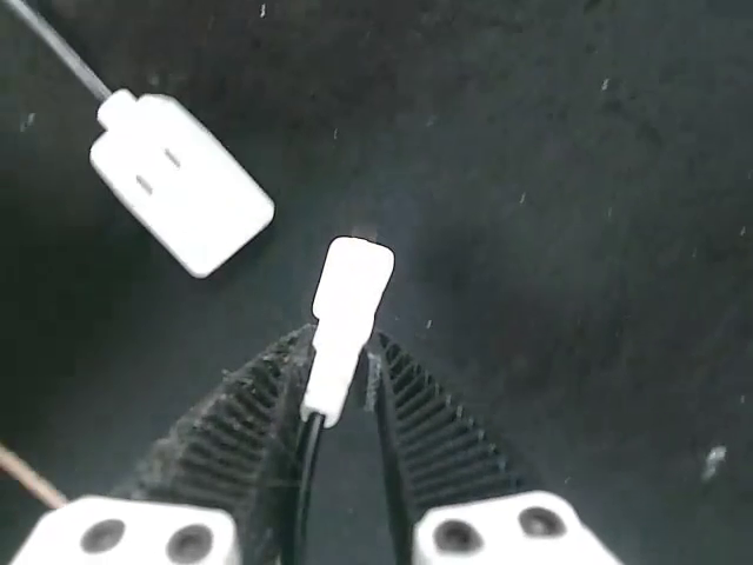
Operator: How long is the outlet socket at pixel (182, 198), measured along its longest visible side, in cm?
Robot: ~5.7 centimetres
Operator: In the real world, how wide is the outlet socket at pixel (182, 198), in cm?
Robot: ~3.3 centimetres
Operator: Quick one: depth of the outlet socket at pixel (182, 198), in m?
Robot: ~0.155 metres
